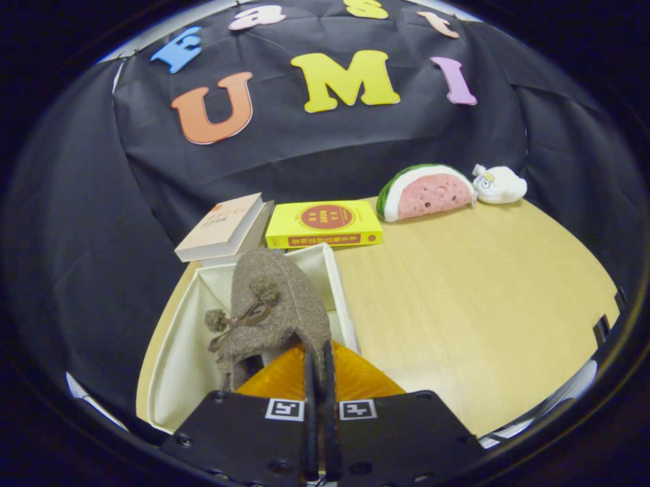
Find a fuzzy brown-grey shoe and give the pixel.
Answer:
(274,311)

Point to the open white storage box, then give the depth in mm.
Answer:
[179, 352], 170 mm

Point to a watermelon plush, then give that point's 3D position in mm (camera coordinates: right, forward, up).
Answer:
(427, 193), at (262, 502, 149)

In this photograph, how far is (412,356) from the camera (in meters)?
0.251

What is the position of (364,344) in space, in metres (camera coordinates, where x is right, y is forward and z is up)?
(0.058, 0.288, -0.172)

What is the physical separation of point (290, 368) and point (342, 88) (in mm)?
866

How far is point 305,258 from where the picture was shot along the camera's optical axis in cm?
25.0

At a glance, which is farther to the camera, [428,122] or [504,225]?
[428,122]

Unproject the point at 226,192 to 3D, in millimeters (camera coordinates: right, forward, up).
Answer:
(-389, 780, 233)

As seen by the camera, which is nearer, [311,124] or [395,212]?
[395,212]

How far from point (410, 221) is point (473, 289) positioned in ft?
0.961

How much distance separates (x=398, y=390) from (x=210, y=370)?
0.239 m

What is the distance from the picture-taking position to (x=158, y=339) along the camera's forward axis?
1.111ft

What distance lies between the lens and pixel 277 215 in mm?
549

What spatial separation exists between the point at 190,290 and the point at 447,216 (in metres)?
0.640

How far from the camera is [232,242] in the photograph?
435mm

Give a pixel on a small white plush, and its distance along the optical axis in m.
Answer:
(499, 184), 0.491 m

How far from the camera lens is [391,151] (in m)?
0.727

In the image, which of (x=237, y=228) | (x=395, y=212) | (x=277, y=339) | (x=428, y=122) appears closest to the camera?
(x=277, y=339)

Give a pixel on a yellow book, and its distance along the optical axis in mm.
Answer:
(323, 222), 509 mm

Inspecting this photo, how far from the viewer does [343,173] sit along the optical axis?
77.2 cm

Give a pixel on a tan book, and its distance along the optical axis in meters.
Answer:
(223, 226), 0.478 meters

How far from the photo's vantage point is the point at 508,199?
19.19 inches
